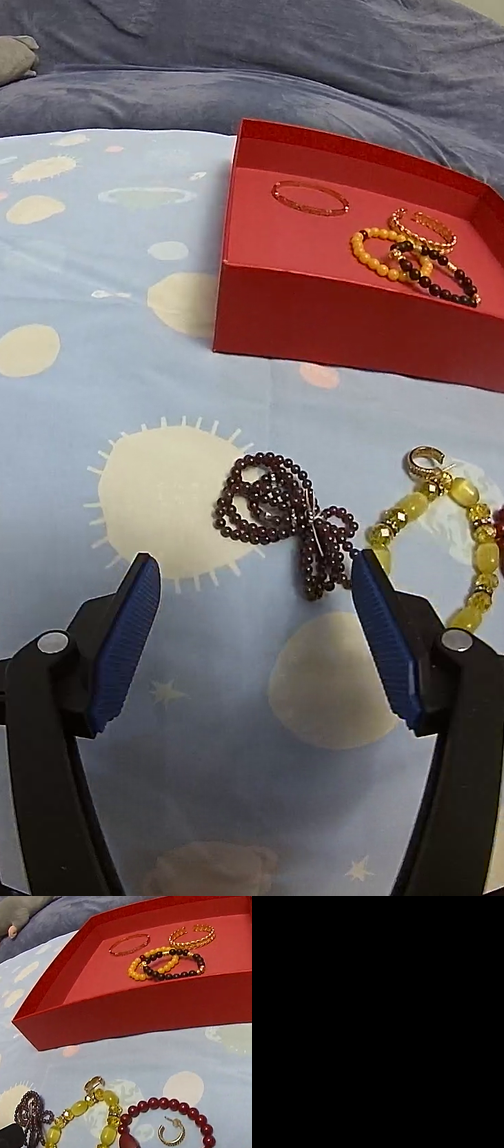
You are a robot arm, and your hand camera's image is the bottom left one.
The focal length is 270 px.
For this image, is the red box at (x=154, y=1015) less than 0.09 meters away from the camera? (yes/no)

no

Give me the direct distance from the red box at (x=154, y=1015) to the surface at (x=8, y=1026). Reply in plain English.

A straight line from the red box at (x=154, y=1015) to the surface at (x=8, y=1026) would be 0.254 meters long.

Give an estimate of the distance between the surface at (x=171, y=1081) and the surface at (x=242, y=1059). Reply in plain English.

The real-world distance between the surface at (x=171, y=1081) and the surface at (x=242, y=1059) is approximately 0.054 meters.

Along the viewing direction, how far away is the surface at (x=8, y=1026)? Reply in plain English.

From the look of it, the surface at (x=8, y=1026) is 0.379 meters from the camera.

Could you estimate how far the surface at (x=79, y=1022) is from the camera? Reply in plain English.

Seen from the camera, the surface at (x=79, y=1022) lies at a depth of 0.243 meters.

